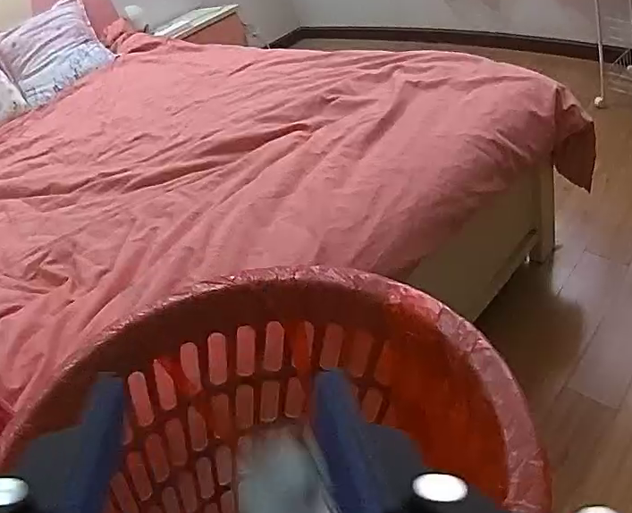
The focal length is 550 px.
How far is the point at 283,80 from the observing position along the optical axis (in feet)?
4.157

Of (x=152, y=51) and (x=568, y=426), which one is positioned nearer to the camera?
(x=568, y=426)

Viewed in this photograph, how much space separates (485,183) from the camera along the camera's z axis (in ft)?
2.741

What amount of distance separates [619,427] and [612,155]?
916mm

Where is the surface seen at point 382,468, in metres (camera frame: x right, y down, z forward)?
(0.011, 0.033, 0.082)

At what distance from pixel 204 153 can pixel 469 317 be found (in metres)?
0.622

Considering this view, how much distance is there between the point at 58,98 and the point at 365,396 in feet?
6.096

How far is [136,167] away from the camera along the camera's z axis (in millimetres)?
1129

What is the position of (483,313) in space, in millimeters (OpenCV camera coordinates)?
(368, 122, 1166)

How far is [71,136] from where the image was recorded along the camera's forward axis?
4.798 ft

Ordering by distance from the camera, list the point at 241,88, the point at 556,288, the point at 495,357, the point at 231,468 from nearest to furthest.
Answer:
the point at 495,357 < the point at 231,468 < the point at 556,288 < the point at 241,88

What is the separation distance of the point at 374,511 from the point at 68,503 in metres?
0.044

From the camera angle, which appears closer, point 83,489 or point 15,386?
point 83,489

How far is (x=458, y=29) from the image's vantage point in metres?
2.362

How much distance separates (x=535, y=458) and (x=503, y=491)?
0.056ft

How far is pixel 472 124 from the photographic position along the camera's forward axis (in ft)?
2.886

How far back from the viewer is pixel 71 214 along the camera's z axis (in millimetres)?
1034

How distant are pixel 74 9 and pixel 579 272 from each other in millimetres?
2081

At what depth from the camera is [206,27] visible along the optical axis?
2.200 meters

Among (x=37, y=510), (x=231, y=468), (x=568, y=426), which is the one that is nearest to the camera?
(x=37, y=510)

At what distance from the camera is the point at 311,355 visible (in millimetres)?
331

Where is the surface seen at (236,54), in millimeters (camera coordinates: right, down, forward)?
(-225, -603, 1562)

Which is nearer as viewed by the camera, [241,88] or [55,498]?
[55,498]
